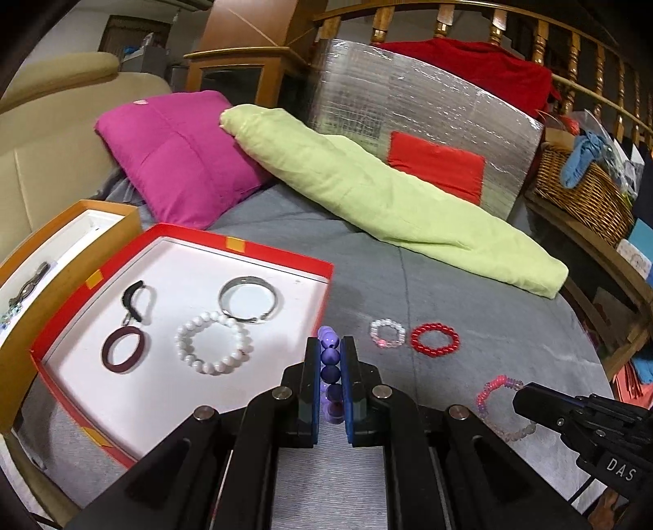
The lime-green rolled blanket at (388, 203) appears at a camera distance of 439 millimetres.
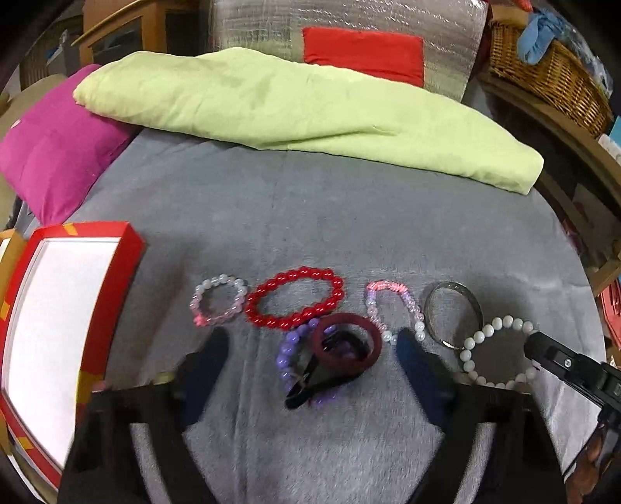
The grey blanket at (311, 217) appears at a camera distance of 228 millimetres.
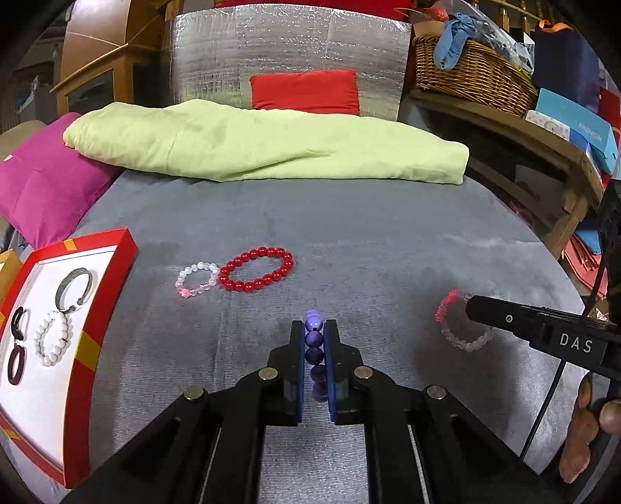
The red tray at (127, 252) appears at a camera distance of 202 millimetres.
